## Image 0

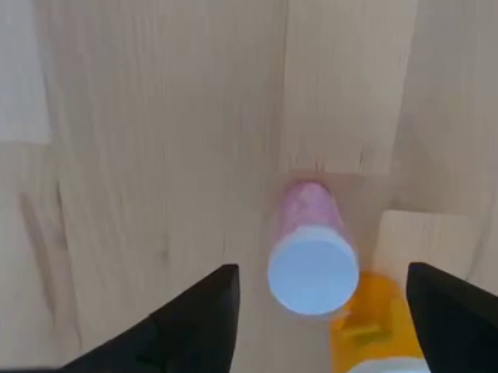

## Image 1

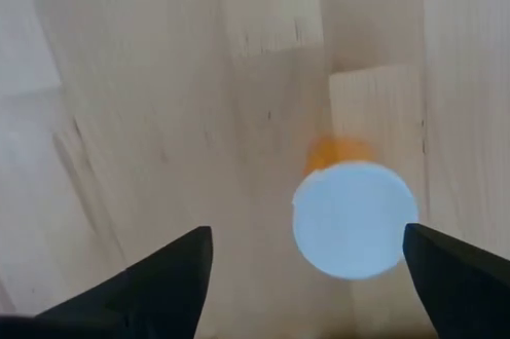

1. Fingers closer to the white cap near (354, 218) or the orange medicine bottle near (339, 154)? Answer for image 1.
white cap
